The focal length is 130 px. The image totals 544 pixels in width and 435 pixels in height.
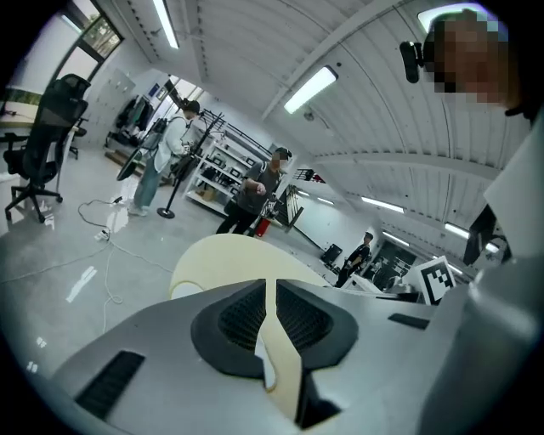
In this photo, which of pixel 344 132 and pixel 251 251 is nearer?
pixel 251 251

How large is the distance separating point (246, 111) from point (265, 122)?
604 mm

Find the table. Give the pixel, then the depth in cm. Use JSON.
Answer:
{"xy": [229, 255], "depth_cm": 53.3}

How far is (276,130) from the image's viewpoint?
3.279m

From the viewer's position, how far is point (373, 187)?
10.292 feet

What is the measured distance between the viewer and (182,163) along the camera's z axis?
1629 mm

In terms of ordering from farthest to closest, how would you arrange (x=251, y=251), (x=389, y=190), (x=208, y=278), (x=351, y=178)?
(x=351, y=178)
(x=389, y=190)
(x=251, y=251)
(x=208, y=278)

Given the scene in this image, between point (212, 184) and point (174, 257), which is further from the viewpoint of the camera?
point (212, 184)

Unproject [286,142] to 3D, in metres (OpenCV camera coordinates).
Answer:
(0.361, -2.238, 3.465)

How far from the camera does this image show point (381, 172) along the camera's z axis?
239.2 cm

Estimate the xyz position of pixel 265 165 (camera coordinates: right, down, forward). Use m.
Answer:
(-0.104, -0.674, 1.567)

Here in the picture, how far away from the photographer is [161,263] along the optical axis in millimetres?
1022

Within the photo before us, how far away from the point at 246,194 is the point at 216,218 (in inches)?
69.45

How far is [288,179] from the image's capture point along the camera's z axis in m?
3.840

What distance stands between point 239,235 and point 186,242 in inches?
50.95

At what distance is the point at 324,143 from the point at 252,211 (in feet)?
8.827

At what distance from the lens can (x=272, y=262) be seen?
28.65 inches

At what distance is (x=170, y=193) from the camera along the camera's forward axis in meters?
2.500
